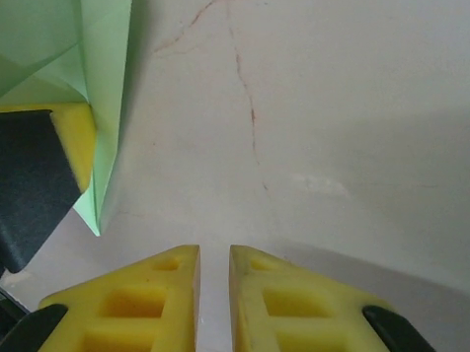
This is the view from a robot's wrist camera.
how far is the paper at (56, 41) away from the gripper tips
roughly 4.4 in
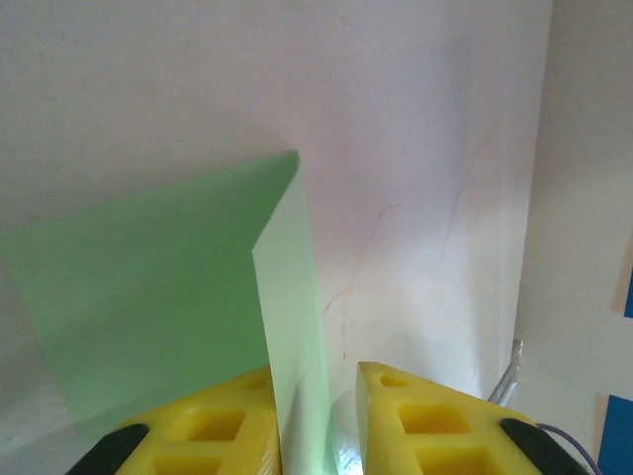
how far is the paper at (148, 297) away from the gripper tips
roughly 2.2 in
